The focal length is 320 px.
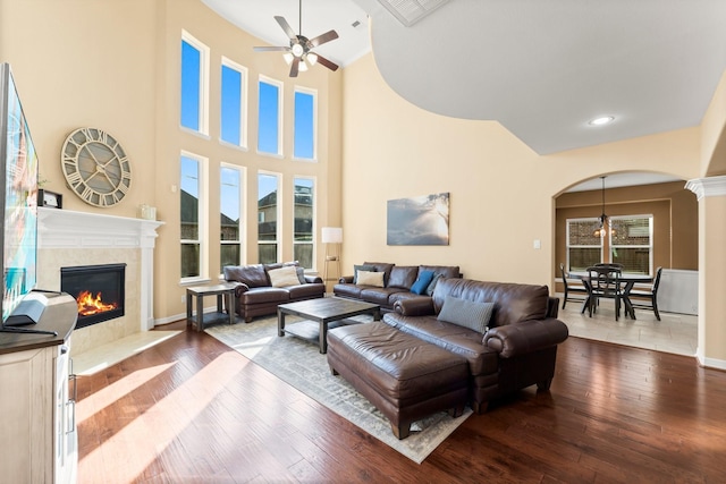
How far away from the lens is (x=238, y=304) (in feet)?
16.5

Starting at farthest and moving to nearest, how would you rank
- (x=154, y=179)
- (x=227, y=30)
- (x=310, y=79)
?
(x=310, y=79)
(x=227, y=30)
(x=154, y=179)

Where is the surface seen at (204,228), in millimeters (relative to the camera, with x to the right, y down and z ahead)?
(-2806, -241, 5617)

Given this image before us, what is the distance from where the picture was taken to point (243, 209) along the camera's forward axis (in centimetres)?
626

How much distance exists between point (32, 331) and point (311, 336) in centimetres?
292

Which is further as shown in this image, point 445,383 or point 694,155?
point 694,155

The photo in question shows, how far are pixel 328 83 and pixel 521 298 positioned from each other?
660 cm

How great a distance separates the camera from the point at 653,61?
212cm

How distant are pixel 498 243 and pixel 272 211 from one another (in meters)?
4.54

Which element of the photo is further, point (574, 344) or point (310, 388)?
point (574, 344)

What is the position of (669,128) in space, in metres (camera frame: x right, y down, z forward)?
(3.29, -1.21, 3.39)

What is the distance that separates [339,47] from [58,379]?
750cm

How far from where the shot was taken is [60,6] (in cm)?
348

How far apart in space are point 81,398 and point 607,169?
5.85 metres

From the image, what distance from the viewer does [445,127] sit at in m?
5.65

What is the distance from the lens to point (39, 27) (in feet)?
10.8

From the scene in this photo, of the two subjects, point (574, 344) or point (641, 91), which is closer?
point (641, 91)

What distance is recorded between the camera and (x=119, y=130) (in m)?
4.18

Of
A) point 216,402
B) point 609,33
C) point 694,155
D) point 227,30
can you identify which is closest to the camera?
point 609,33

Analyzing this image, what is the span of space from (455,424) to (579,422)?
0.88 metres

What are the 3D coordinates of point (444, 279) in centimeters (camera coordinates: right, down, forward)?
(94, 43, 367)

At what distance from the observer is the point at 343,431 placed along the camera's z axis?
2.09m

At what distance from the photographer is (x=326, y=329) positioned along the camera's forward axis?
11.7 feet
